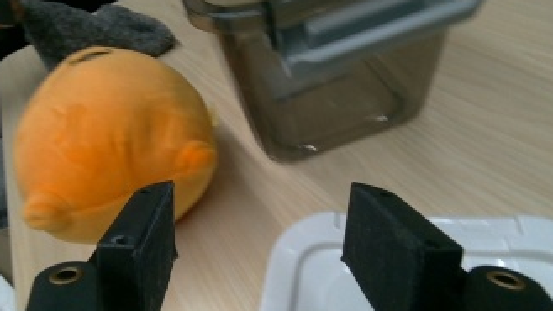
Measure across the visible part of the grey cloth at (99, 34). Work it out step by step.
Real size ≈ 16.3 cm
Edges: (26, 34), (172, 34)
Size in pixels = 172 − 26 = 146 px
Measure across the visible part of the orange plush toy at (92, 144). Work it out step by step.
Real size ≈ 11.8 cm
Edges: (15, 157), (212, 126)
Size in pixels = √((212 − 15)² + (157 − 126)²) = 199 px
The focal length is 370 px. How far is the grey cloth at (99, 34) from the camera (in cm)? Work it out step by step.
Depth = focal length × real size ÷ size in pixels = 370 × 16.3 ÷ 146 = 41.3 cm
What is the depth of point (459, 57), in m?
0.296
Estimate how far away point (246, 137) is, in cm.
30.3
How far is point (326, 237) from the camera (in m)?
0.212
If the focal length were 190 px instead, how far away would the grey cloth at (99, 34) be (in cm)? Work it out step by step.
Depth = focal length × real size ÷ size in pixels = 190 × 16.3 ÷ 146 = 21.2 cm
